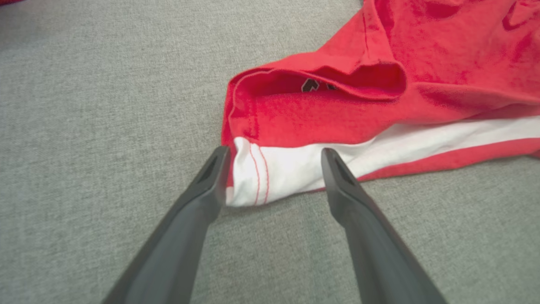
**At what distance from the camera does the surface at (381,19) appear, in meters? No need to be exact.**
0.15 meters.

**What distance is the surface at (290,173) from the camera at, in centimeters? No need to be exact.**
11 centimeters.

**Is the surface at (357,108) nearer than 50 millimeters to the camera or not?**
No.

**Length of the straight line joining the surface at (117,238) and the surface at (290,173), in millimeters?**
84 millimeters.

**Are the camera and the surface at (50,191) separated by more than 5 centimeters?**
Yes.

